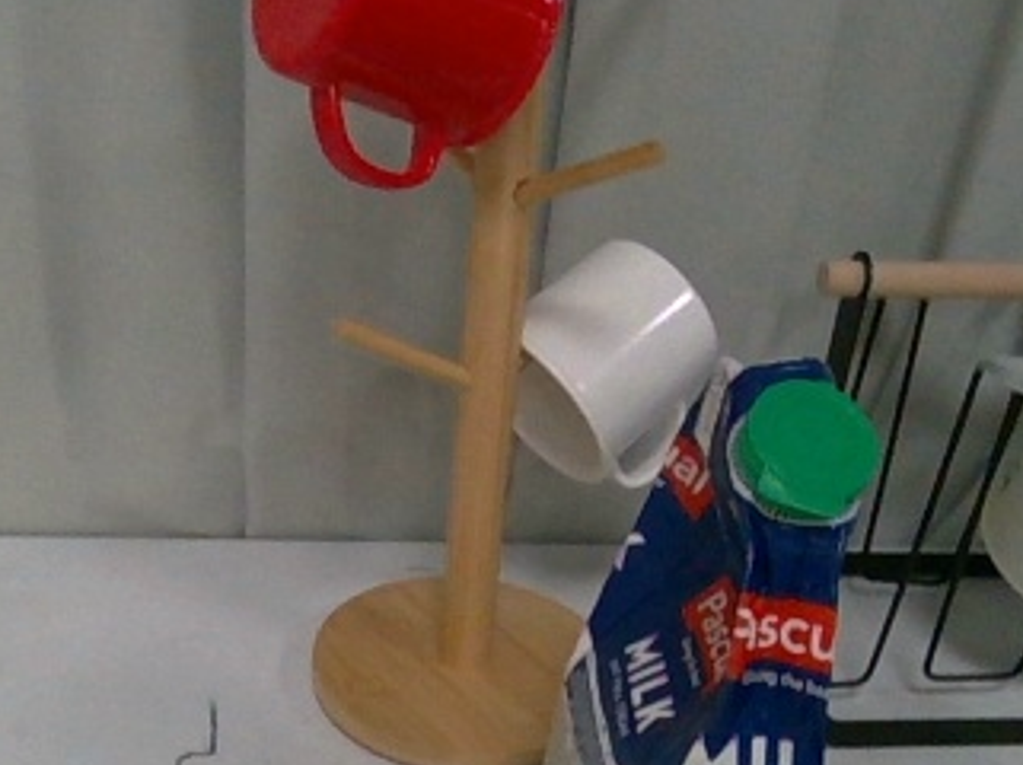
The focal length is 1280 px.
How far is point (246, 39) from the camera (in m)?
0.47
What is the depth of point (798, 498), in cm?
26.9
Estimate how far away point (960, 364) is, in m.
0.55
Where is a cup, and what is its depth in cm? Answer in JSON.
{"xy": [616, 339], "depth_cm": 45.7}
